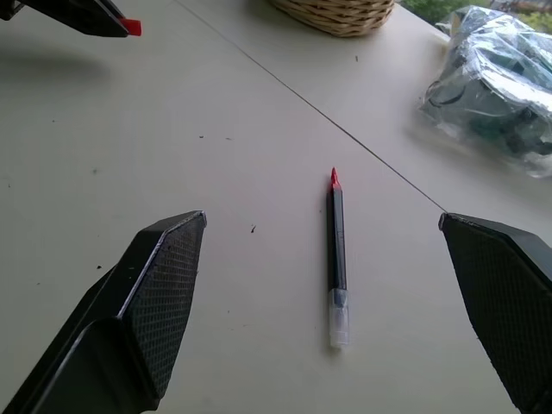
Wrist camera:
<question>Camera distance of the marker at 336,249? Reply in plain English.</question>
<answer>The depth of the marker at 336,249 is 236mm.</answer>
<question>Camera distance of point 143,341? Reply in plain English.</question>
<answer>The depth of point 143,341 is 63mm.</answer>
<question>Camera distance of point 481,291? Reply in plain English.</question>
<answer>The depth of point 481,291 is 80mm.</answer>
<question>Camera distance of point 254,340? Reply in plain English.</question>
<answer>The depth of point 254,340 is 187mm.</answer>
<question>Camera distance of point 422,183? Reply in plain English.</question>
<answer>The depth of point 422,183 is 324mm.</answer>
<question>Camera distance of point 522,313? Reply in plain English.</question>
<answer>The depth of point 522,313 is 66mm.</answer>
